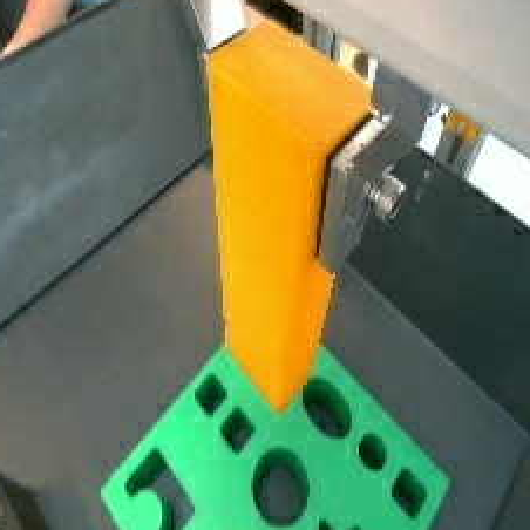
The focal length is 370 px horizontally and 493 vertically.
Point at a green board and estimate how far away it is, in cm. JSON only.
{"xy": [223, 481], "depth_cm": 33.6}
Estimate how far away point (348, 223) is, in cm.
11.4
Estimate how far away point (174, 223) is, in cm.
53.7
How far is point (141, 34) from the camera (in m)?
0.54
